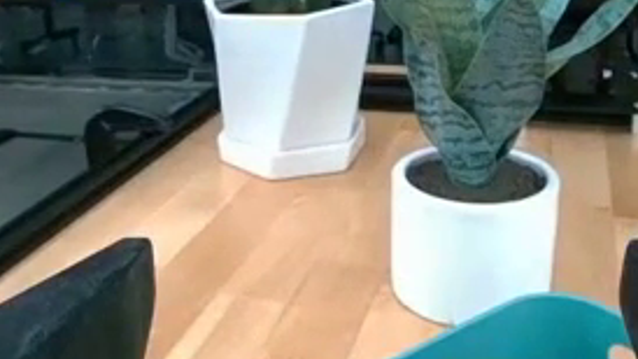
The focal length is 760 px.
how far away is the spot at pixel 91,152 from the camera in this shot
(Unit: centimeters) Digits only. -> 73.2
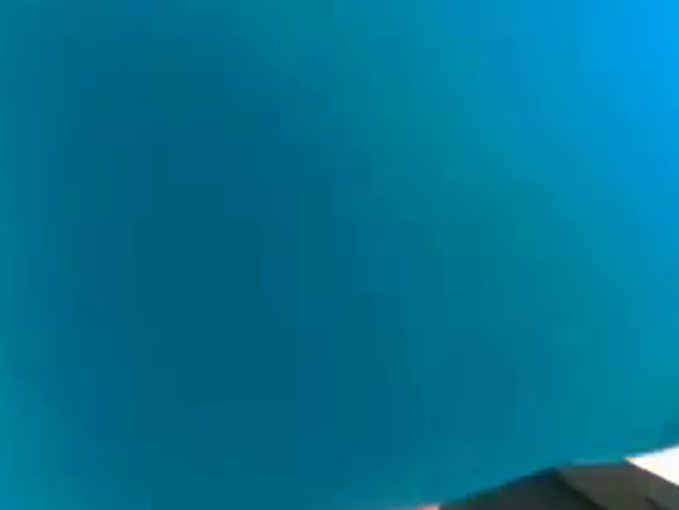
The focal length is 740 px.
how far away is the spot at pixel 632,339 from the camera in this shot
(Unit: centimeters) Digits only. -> 11.4
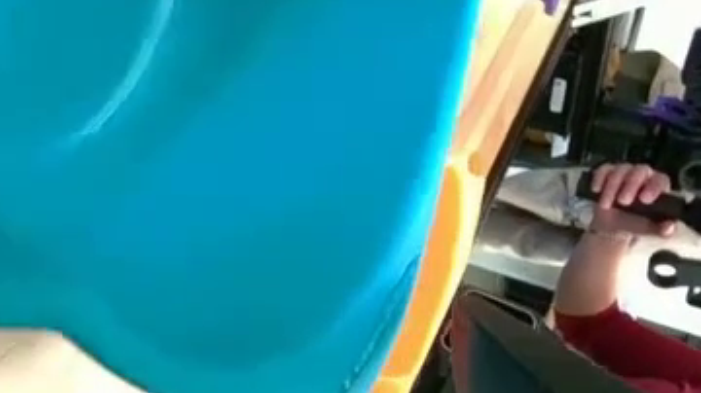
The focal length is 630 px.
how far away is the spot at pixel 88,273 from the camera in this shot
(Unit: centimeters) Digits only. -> 9.0
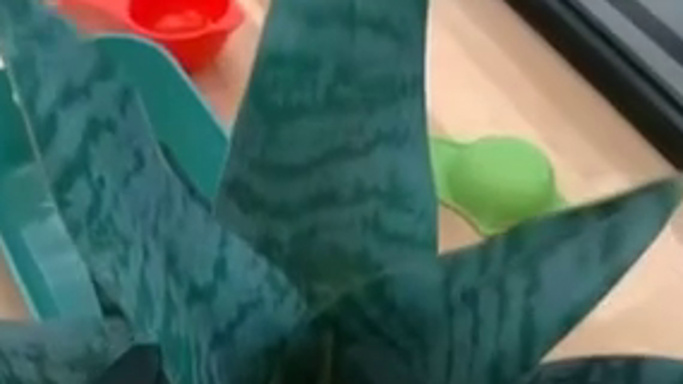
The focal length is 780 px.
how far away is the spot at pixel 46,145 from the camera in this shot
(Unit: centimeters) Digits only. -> 10.7
